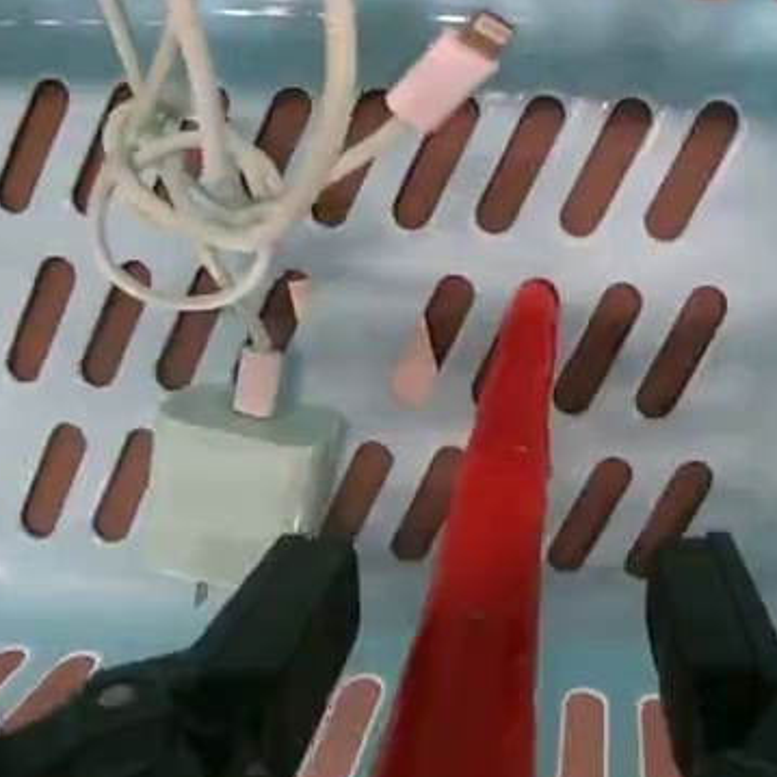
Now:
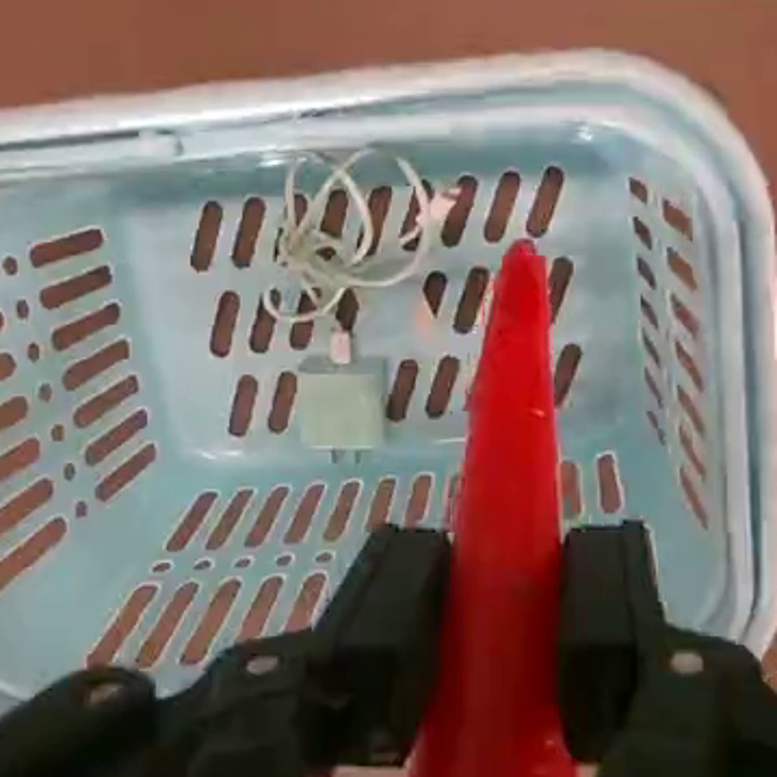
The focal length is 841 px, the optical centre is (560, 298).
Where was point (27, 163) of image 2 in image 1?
out of view
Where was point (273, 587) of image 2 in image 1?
out of view
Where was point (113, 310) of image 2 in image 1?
out of view
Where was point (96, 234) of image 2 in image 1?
out of view
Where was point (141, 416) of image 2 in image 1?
out of view
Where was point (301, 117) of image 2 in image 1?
out of view
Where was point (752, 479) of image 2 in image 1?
out of view
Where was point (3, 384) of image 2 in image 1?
out of view
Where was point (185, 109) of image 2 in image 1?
out of view
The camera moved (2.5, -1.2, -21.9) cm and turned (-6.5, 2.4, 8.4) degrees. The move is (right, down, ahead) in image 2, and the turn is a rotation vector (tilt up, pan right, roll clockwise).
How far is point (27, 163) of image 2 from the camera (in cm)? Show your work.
Same point in image 1: out of view, so can't triangulate
Depth ≈ 25.2 cm
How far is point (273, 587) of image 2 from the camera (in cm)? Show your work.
Same point in image 1: out of view, so can't triangulate
Depth ≈ 37.2 cm
